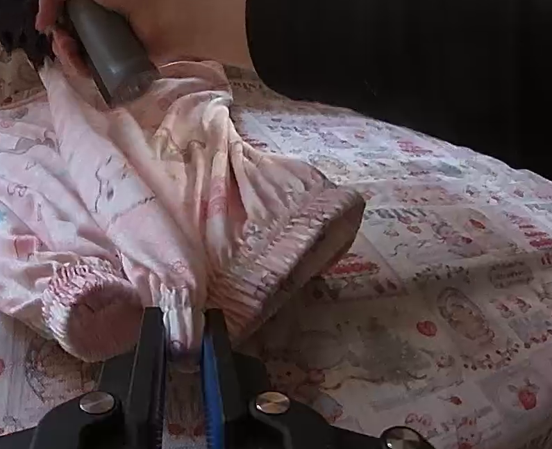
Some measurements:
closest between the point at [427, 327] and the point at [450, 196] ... the point at [427, 327]
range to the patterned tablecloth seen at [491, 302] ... 19.7 centimeters
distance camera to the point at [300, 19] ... 17.4 centimeters
